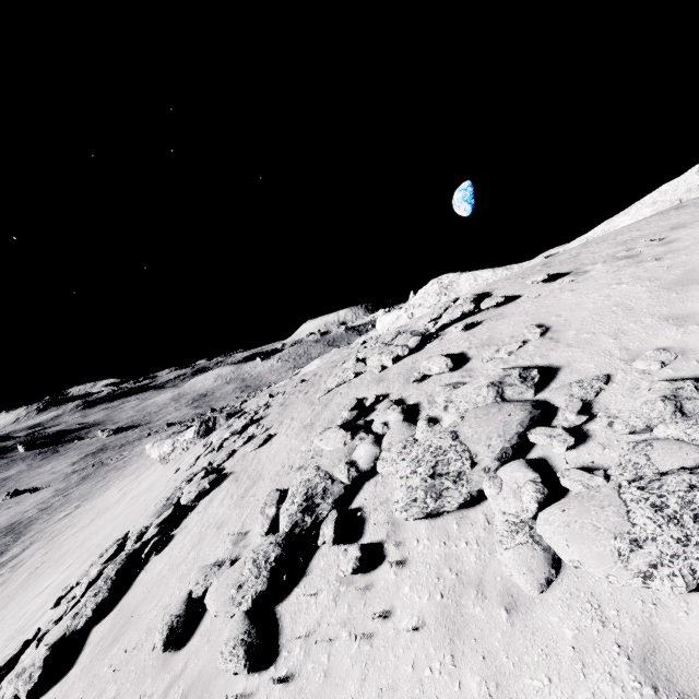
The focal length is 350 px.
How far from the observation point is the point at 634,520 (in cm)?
387

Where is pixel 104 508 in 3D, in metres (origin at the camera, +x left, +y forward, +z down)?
(20.92, 29.81, 13.56)

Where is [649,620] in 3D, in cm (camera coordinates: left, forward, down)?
(-290, 338, 262)

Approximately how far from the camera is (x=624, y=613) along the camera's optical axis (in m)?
3.53

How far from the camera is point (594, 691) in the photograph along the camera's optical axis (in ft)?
10.6

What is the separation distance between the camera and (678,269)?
285 inches

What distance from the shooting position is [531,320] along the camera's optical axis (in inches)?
360

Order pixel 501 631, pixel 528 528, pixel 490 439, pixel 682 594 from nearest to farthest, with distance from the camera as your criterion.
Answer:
1. pixel 682 594
2. pixel 501 631
3. pixel 528 528
4. pixel 490 439

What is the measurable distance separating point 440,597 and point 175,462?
2932cm

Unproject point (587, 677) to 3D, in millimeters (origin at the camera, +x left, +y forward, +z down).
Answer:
(-2259, 3324, 3122)

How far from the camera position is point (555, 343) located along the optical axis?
25.3 feet

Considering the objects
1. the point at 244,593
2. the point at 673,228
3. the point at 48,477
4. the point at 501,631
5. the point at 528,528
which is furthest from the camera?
the point at 48,477

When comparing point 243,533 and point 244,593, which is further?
point 243,533

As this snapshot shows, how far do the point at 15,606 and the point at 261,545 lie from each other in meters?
20.7

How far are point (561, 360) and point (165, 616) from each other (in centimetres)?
977

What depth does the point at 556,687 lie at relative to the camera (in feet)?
11.1

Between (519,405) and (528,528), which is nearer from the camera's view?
(528,528)

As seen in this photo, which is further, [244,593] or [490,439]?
[244,593]

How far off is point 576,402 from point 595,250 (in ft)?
28.7

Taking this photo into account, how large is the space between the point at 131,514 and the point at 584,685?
22478 mm

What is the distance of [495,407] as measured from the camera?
6527 mm

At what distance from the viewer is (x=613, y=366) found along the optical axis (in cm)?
616

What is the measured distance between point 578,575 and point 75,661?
1122 cm
